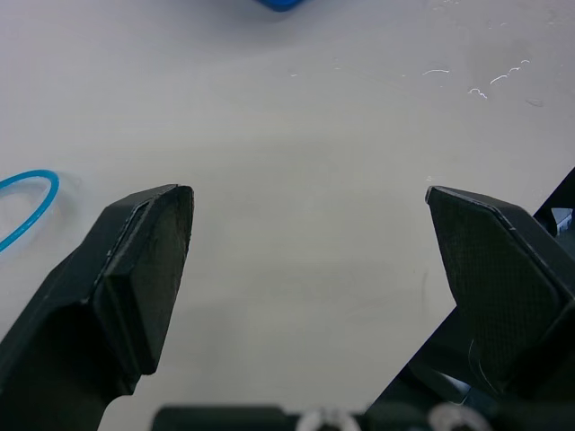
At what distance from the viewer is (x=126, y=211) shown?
0.070 m

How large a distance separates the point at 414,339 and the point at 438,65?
0.146m

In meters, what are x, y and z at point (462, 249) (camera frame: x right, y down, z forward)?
(0.040, 0.008, 0.079)

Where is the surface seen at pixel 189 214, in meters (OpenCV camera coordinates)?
(-0.027, 0.000, 0.096)

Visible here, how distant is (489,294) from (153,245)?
0.066 meters

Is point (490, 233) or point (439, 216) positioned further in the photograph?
point (439, 216)

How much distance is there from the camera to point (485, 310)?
0.071 metres

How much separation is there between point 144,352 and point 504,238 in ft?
0.233

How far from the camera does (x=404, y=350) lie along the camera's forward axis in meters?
0.121

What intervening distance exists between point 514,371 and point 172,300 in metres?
0.070

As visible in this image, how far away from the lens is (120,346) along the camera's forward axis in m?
0.061

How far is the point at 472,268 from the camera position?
0.075 meters

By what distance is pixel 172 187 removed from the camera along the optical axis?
0.085 m

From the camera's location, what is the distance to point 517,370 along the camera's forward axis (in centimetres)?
6.3

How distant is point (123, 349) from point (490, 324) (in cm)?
7.0

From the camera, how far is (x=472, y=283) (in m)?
0.075

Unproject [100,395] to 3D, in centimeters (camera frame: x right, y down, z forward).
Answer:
(-3.3, 3.2, 6.1)

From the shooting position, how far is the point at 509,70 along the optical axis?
0.631ft

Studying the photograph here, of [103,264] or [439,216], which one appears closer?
[103,264]
